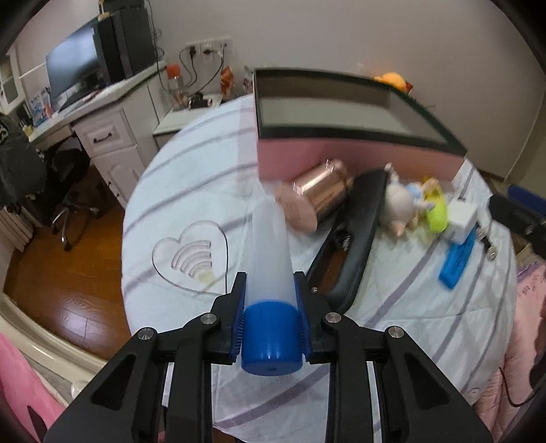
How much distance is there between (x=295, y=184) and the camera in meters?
0.146

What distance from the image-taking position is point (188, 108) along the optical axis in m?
0.905

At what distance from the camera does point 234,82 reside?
3.126 feet

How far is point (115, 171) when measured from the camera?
2.548 ft

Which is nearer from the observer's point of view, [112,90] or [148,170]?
[148,170]

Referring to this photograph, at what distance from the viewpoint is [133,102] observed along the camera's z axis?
612mm

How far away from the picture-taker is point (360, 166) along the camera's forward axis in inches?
7.70

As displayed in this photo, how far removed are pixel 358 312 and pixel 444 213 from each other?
5.22 inches

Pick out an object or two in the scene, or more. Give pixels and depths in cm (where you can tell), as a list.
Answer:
- blue cap [272, 344]: 6.9 cm
- copper tin [315, 197]: 14.5 cm
- clear plastic tube [269, 252]

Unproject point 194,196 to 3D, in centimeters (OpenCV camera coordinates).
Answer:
(-6.9, -2.7, 18.9)

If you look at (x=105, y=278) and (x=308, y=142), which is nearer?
(x=308, y=142)

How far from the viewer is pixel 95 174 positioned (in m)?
1.272

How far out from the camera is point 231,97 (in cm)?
96.7

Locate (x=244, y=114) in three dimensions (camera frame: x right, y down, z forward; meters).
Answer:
(-0.035, -0.167, 0.288)

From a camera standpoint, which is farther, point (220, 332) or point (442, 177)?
point (442, 177)

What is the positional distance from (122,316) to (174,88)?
1130mm

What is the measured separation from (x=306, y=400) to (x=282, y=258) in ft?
0.306

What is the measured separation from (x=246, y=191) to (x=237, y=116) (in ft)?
0.527
